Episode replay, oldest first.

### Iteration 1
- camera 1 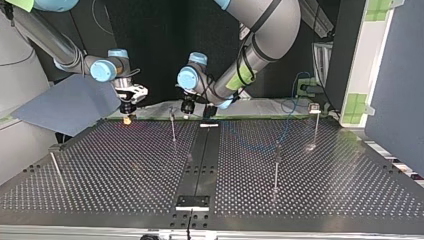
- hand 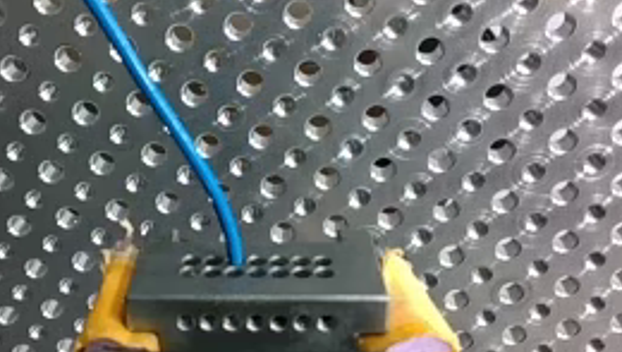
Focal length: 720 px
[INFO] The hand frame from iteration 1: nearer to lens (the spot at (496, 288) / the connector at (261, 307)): connector at (261, 307)
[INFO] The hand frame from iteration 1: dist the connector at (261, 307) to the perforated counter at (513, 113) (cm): 16.4

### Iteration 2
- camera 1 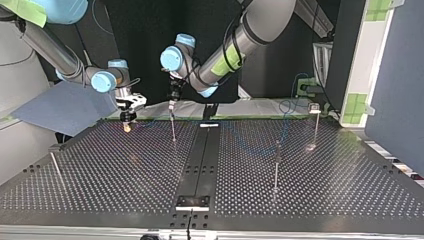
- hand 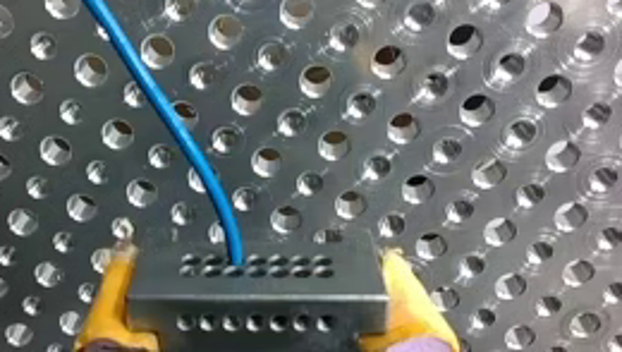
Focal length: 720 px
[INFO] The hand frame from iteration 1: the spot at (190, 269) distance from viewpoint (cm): 11.9
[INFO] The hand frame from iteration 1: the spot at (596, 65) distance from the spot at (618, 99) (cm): 1.5
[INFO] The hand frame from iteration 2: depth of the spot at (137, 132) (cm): 20.7
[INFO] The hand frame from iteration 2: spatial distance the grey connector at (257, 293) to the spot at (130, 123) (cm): 11.1
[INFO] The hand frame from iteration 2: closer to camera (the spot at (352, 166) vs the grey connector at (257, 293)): grey connector at (257, 293)
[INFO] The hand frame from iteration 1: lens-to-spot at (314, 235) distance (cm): 27.3
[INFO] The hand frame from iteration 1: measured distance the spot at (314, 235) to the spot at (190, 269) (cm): 15.5
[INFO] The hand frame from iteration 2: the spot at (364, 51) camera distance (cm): 19.7
